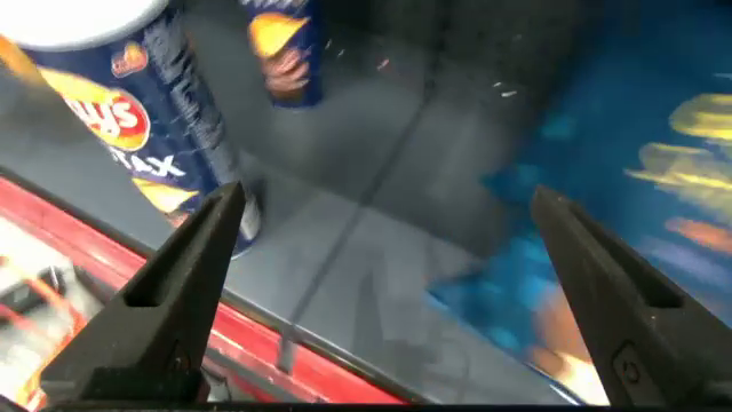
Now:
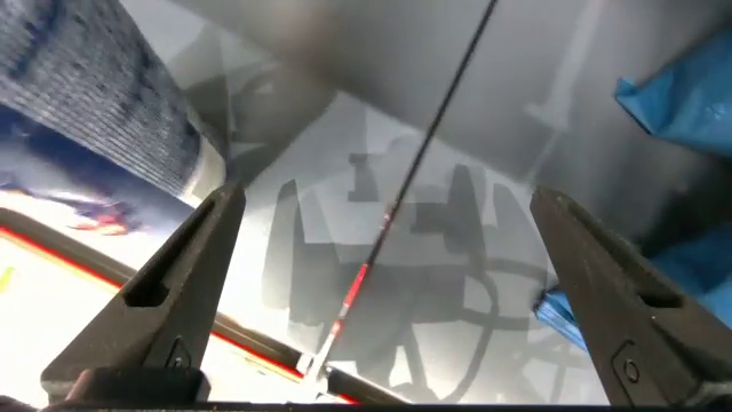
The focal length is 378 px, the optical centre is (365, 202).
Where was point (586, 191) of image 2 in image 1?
[466, 221]
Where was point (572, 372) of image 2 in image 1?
[451, 328]
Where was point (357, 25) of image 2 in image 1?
[328, 134]
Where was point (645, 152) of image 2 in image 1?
[508, 199]
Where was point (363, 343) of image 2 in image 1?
[314, 303]
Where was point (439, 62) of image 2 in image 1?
[375, 151]
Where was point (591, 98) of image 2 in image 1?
[472, 169]
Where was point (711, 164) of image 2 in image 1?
hidden
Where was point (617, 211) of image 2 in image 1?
[487, 232]
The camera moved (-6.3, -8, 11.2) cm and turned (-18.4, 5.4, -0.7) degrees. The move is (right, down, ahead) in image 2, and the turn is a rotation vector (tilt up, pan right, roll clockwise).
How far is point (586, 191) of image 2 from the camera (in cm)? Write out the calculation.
Same point in image 1: (466, 221)
Lens distortion: small
Corrected for the turn = (466, 221) rotated by (18.4, -5.4, 0.7) degrees = (432, 99)
Parallax in x = 432 - 586 = -154 px
Pixels from centre = 432 - 365 = 67 px
Depth = (focal length · move right - pixels from centre · move ahead) / parallax = (378 · (-6.3) - 67 · 11.2) / (-154) = (-2381.4 - 750.4) / (-154) = -3131.8 / (-154) = 20.3 cm
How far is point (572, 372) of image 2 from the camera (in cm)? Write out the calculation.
Same point in image 1: (451, 328)
Lens distortion: small
Corrected for the turn = (451, 328) rotated by (18.4, -5.4, 0.7) degrees = (410, 202)
Parallax in y = 202 - 372 = -170 px
Pixels from centre = 202 - 202 = 0 px
Depth = (focal length · move down - pixels from centre · move ahead) / parallax = (378 · (-8) - 0 · 11.2) / (-170) = (-3024 - 0) / (-170) = -3024 / (-170) = 17.8 cm
